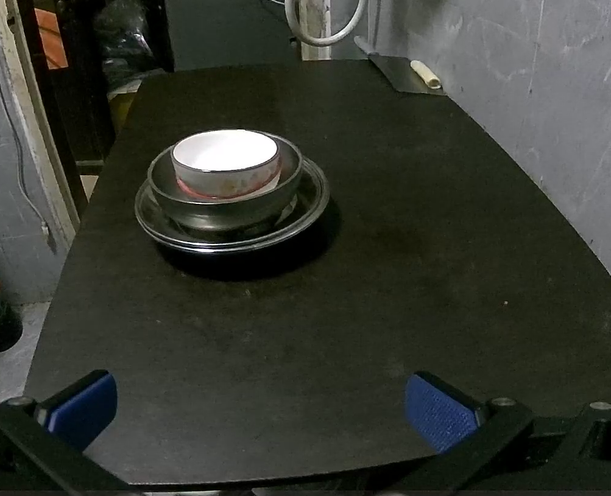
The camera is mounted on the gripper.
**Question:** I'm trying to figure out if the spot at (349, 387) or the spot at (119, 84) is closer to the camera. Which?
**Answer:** The spot at (349, 387)

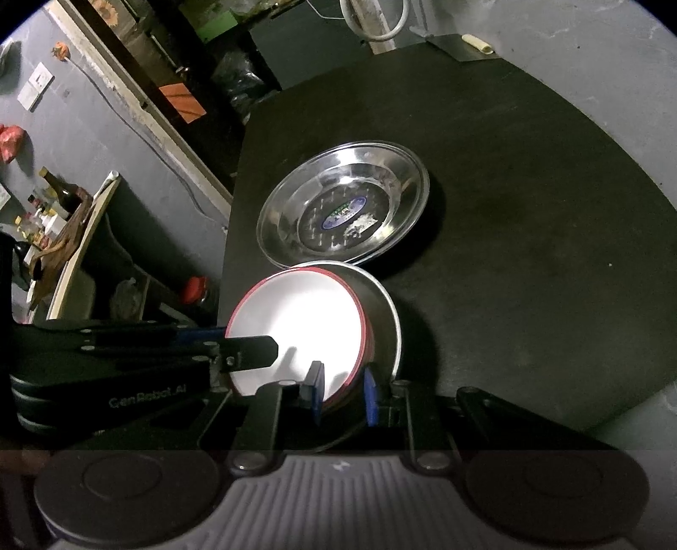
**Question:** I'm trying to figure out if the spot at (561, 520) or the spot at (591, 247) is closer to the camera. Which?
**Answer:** The spot at (561, 520)

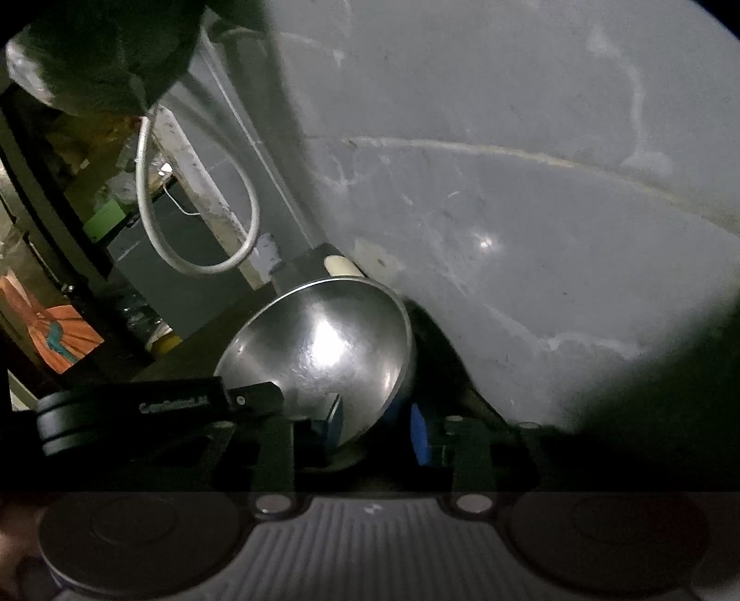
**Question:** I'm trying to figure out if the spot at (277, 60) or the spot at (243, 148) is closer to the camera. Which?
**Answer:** The spot at (277, 60)

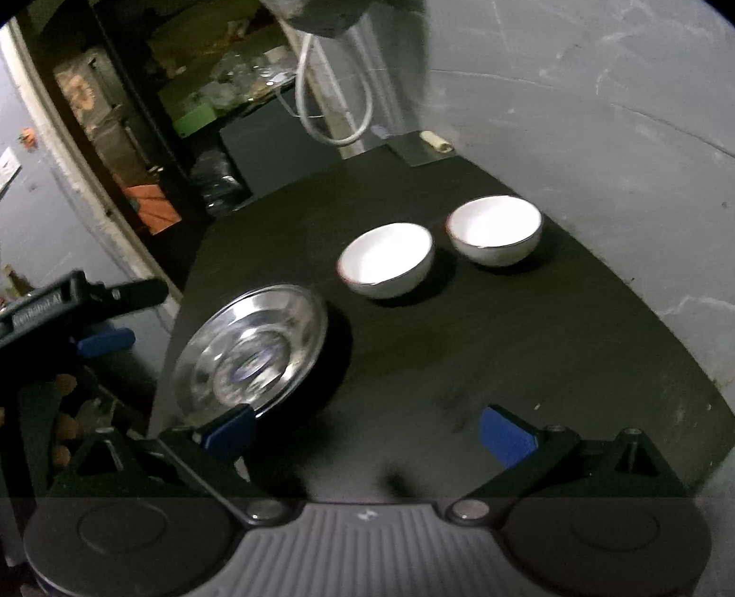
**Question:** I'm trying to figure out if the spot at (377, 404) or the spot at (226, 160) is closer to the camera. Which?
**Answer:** The spot at (377, 404)

